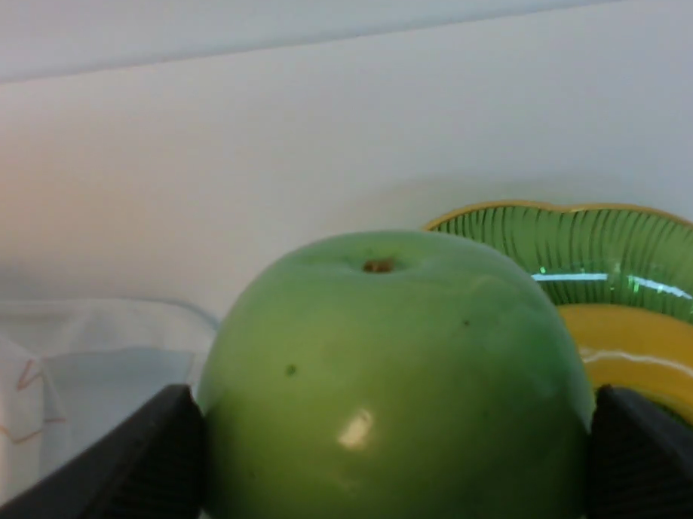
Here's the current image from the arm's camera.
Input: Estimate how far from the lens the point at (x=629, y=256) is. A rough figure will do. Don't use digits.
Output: Twenty-eight centimetres
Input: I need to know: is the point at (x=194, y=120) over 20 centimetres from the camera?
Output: Yes
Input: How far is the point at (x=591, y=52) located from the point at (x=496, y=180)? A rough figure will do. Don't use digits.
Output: Eleven centimetres
